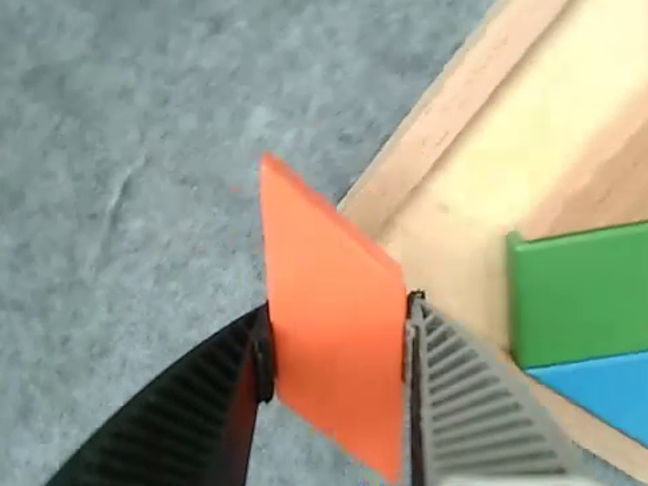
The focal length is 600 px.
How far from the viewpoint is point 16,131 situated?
0.454ft

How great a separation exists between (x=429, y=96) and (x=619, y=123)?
4.2 centimetres

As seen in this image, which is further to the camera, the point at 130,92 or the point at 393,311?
the point at 130,92

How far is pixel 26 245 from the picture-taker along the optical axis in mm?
150

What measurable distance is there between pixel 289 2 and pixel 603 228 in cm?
8.4

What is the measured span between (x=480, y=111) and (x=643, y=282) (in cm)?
5.5

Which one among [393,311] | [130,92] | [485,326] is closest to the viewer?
[393,311]

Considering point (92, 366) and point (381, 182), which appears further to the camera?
point (92, 366)

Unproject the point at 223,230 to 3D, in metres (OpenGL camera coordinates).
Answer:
(-0.025, 0.003, -0.148)

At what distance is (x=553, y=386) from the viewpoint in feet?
0.506

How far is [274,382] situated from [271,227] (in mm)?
33

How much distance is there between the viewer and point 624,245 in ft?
0.444

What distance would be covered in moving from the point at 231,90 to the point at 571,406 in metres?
0.117

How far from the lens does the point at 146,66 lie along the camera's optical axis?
131 mm

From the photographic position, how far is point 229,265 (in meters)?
0.151

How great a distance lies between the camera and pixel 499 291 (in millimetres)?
151

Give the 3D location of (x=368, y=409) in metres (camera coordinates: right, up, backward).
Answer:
(0.009, -0.035, -0.126)

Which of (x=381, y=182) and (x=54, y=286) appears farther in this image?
(x=54, y=286)

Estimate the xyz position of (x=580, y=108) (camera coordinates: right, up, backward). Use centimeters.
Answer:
(5.5, 2.9, -13.1)

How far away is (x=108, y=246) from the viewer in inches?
5.90

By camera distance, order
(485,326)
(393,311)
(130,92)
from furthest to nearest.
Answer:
1. (485,326)
2. (130,92)
3. (393,311)

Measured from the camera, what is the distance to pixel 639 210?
0.132m

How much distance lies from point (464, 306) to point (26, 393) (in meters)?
0.123
